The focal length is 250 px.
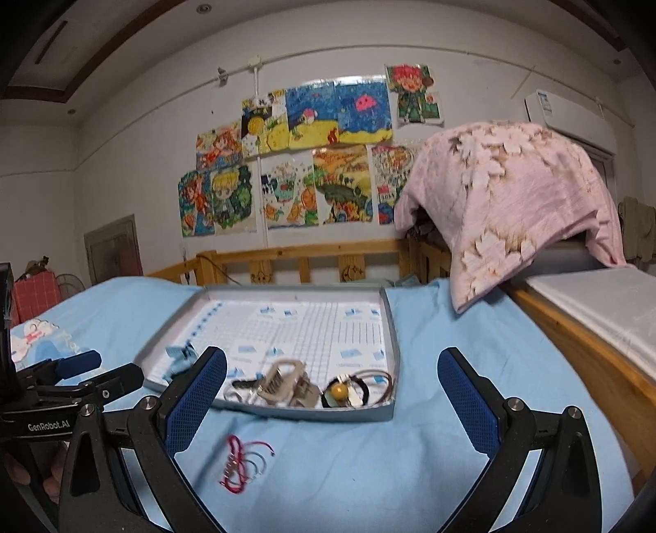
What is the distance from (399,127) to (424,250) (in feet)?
1.933

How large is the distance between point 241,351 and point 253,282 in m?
0.944

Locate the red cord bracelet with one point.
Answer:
[242,463]

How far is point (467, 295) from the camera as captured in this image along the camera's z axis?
306mm

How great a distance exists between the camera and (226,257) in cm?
123.0

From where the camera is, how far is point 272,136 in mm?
1082

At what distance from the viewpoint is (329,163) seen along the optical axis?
108.7cm

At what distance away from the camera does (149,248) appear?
134.6 cm

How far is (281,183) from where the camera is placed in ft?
3.736

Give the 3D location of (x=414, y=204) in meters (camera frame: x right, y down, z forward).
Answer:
(0.251, -0.216, 0.705)

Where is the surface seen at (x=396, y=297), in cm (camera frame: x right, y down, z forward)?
(11.6, 3.6, 43.0)

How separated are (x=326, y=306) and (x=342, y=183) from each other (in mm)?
827

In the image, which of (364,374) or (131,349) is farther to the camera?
(131,349)

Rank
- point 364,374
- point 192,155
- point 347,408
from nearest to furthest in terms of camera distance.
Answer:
point 347,408 < point 364,374 < point 192,155

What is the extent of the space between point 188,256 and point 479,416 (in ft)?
5.033

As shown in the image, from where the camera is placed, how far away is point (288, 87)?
100.4 centimetres

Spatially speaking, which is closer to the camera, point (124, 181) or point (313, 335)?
point (313, 335)

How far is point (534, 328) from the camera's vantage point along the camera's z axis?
9.02 inches
